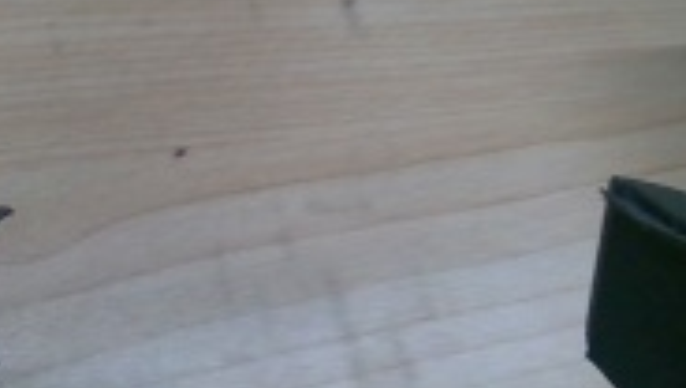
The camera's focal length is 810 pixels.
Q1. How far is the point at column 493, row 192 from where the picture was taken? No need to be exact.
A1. 6in

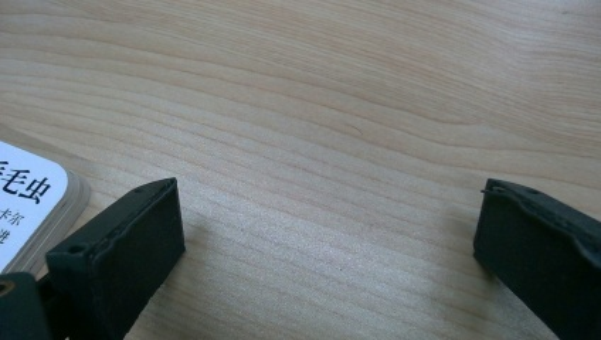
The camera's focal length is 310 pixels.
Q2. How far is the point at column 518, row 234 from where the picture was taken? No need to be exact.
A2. 3in

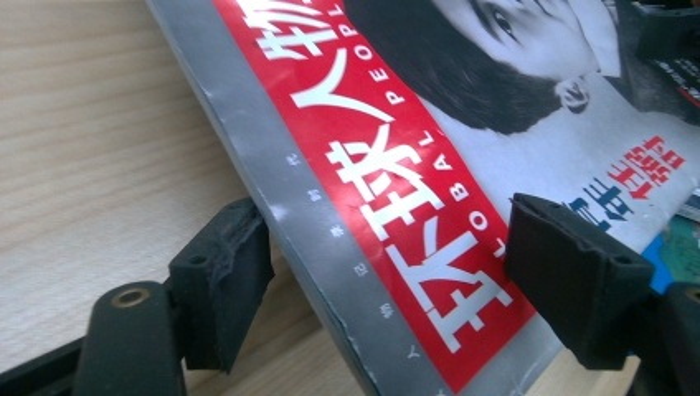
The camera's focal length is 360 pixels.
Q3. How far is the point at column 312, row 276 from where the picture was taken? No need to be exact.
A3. 3in

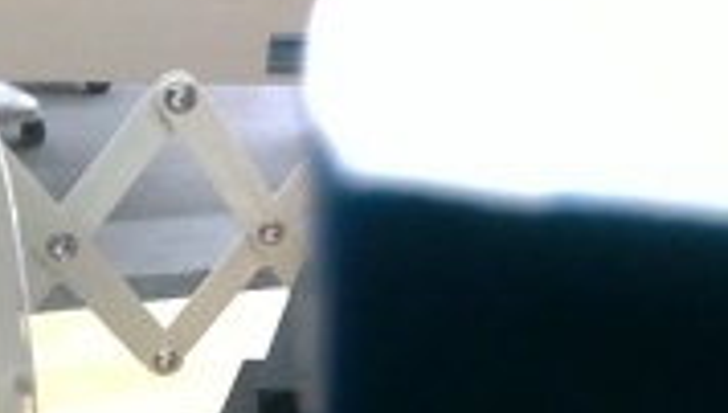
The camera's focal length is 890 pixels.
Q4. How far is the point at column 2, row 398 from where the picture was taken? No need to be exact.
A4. 11in

